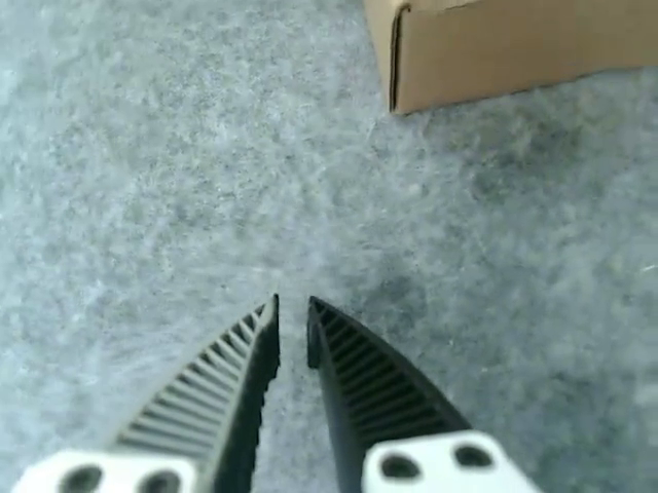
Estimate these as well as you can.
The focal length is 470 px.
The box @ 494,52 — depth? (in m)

0.13 m.

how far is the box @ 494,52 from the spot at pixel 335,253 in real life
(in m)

0.08 m.

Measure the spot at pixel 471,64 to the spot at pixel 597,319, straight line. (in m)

0.09 m.

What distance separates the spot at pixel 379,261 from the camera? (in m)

0.15 m.

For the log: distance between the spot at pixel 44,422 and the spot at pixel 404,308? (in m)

0.12 m.

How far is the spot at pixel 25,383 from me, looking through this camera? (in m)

0.15 m.

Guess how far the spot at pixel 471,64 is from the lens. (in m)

0.14 m.

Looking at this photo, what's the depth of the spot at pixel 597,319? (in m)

0.14 m.

